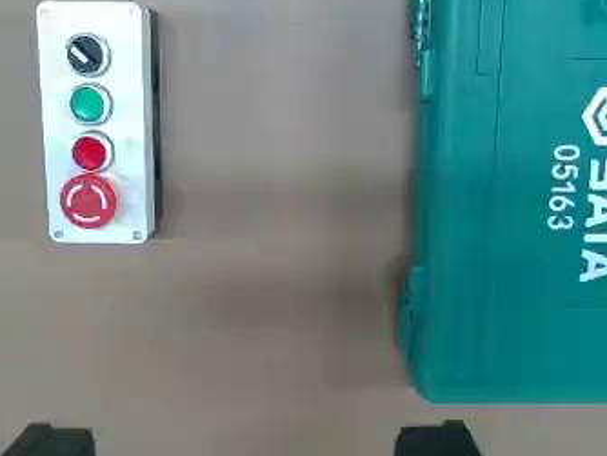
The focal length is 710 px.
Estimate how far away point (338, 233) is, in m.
0.578
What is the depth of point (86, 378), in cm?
60.9
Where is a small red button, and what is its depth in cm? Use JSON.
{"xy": [89, 149], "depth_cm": 48.5}
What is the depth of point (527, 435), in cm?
62.2
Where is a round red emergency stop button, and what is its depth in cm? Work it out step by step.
Position in the image: (89, 200)
Opposite edges: (60, 200), (117, 200)
Apparent span = 117 − 60 = 57 px
Actual span ≈ 3.8 cm
Distance = focal length × actual span / apparent span = 710 × 3.8 / 57 = 47.3 cm
